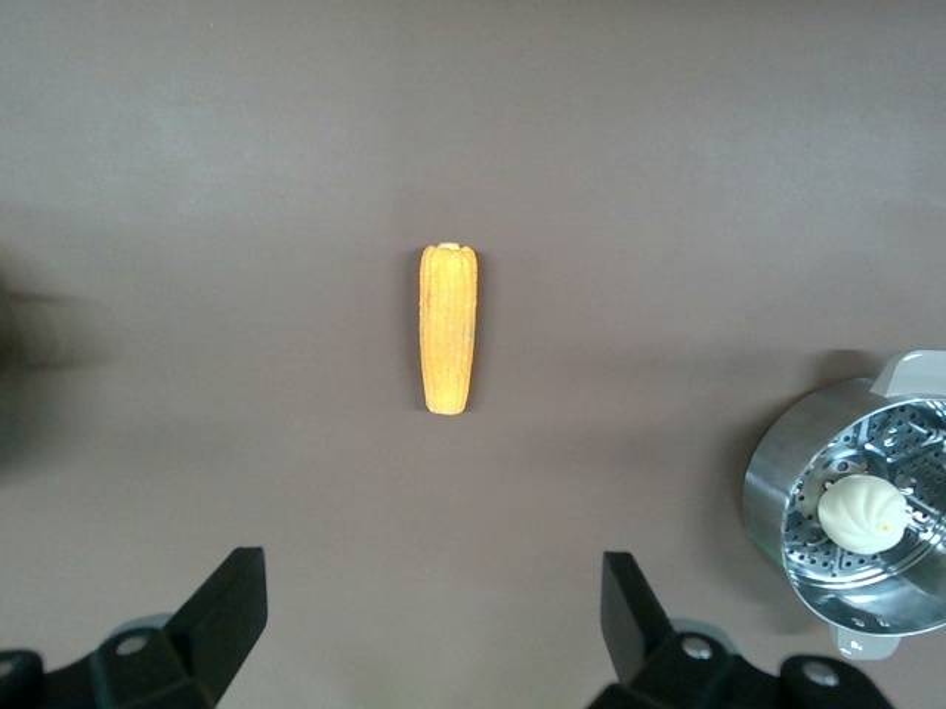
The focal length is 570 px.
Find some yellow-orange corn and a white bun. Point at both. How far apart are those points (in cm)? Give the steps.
Yellow-orange corn: pixel (448, 330), depth ≈ 50.3 cm
White bun: pixel (866, 510), depth ≈ 55.1 cm
Gap in the image plane ≈ 44.0 cm
Depth gap = 55.1 - 50.3 = 4.8 cm
Distance = sqrt(gap in the image plane^2 + depth gap^2) = sqrt(44.0^2 + 4.8^2) = 44.3 cm
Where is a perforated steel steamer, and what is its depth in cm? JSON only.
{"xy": [785, 488], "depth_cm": 51.6}
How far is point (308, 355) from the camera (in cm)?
54.9
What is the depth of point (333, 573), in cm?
59.9
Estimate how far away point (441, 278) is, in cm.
49.2
